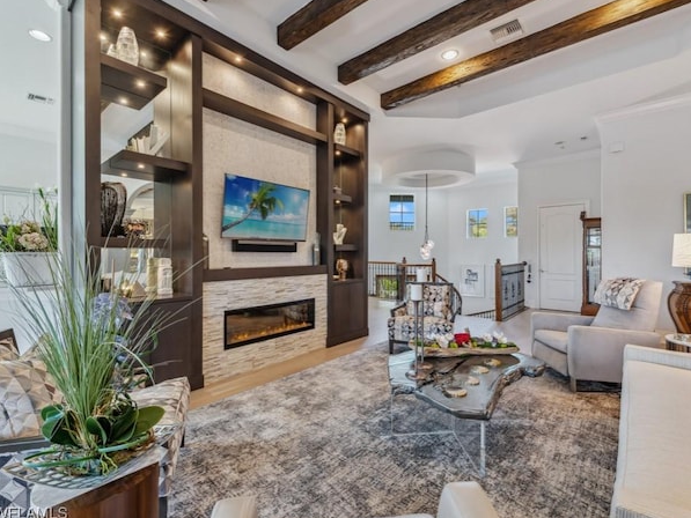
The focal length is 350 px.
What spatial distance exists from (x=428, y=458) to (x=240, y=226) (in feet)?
9.21

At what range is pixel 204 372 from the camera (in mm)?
3371

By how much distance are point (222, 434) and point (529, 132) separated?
19.7ft

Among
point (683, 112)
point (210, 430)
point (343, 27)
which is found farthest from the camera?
point (683, 112)

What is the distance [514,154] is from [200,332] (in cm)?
659

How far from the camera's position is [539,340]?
11.5 feet

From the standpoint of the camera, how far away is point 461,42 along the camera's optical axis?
12.6ft

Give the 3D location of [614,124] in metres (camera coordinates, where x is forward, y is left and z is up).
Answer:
(4.82, -3.78, 1.90)

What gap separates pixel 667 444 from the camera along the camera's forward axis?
4.37 feet

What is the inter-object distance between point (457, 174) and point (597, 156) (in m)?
2.59

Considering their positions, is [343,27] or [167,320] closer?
[167,320]

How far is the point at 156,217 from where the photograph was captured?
11.2 feet

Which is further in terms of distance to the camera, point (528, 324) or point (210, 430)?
point (528, 324)

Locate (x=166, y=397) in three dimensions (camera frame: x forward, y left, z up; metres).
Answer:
(1.92, 0.97, -0.75)

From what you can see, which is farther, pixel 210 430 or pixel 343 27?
pixel 343 27

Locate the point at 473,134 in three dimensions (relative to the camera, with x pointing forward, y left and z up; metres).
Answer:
(5.85, -2.18, 2.12)

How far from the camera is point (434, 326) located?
14.0 feet

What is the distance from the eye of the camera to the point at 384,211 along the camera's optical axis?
1142 cm

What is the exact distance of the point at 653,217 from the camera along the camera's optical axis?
457 centimetres

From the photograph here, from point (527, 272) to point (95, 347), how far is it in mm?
8065

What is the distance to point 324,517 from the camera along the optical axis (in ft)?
5.33

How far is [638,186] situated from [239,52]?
5.33m

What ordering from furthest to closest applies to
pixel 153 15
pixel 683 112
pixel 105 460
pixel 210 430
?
pixel 683 112, pixel 153 15, pixel 210 430, pixel 105 460
